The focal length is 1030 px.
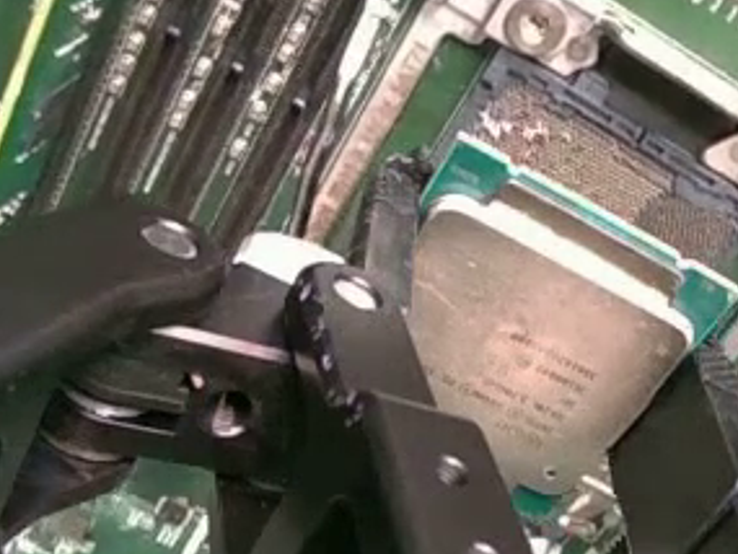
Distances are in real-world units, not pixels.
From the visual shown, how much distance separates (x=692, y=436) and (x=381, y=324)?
5.0cm

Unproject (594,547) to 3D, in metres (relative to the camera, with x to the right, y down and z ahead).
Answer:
(0.044, 0.052, 0.192)

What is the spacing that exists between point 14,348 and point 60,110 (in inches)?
3.14

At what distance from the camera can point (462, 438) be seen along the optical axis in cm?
9.3

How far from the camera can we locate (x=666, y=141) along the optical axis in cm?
15.8

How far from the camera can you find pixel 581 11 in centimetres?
14.5

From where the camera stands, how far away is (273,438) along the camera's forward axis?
111 mm

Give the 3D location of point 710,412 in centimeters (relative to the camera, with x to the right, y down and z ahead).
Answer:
(4.6, 1.8, 13.3)

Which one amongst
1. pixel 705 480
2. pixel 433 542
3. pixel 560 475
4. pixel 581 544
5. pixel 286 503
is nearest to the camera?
pixel 433 542

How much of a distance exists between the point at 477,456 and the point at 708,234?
86 mm

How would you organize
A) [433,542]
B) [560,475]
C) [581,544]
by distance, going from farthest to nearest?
[581,544] > [560,475] > [433,542]

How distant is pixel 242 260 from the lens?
0.407 feet

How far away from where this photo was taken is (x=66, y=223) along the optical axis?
4.11 inches

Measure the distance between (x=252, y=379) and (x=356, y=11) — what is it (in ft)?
0.219

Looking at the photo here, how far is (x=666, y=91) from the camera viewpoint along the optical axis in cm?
15.4

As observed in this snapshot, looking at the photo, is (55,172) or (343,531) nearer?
(343,531)

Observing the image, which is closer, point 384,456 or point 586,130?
point 384,456

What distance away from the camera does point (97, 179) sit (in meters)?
0.167

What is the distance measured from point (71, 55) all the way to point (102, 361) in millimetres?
60

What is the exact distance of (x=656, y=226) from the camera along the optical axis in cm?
16.1

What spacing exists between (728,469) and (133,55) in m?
0.103

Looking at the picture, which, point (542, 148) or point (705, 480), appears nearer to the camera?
point (705, 480)

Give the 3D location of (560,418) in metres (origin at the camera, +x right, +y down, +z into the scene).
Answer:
(0.028, 0.021, 0.148)
